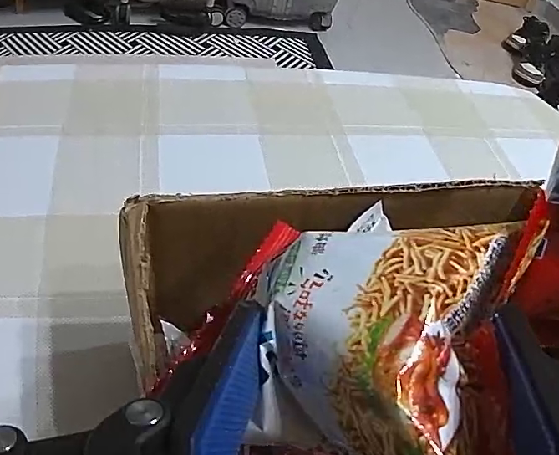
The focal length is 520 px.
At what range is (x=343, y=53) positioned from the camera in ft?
4.646

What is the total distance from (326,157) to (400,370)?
307 millimetres

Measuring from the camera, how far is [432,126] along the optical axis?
45.8cm

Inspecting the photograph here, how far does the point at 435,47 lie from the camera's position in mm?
1552

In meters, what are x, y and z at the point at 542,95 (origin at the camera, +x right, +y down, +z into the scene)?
(0.800, -0.402, 1.393)

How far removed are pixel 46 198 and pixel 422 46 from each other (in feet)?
4.816

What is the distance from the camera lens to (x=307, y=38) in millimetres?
1443

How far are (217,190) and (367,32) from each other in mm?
1353

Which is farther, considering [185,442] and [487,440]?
[487,440]

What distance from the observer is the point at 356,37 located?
1.503 metres

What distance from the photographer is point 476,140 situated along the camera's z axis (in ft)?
1.502

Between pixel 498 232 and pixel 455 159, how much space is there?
0.309 m

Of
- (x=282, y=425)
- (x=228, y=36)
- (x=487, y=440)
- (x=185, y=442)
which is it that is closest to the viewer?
(x=185, y=442)

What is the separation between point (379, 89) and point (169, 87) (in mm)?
205

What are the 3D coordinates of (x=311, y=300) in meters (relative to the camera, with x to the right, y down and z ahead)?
(0.008, 0.018, 0.128)

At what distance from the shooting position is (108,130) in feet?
1.259

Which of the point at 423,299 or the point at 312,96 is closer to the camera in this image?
the point at 423,299

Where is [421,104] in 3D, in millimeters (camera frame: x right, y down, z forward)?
(138, -121, 482)

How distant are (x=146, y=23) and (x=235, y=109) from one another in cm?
111.2

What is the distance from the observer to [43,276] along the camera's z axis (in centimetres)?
28.8

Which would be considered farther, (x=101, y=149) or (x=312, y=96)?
(x=312, y=96)

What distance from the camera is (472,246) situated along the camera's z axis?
0.136 meters

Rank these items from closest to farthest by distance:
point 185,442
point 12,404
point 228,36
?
point 185,442, point 12,404, point 228,36
